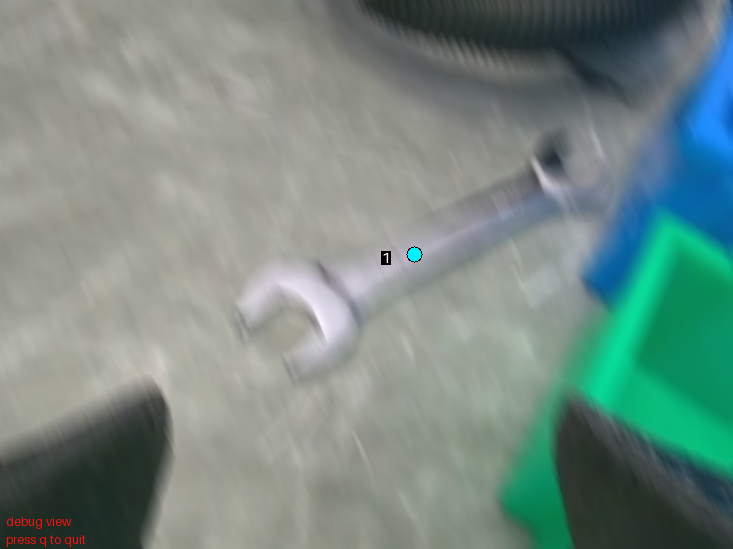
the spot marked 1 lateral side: Right
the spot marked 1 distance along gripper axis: 14.1 centimetres
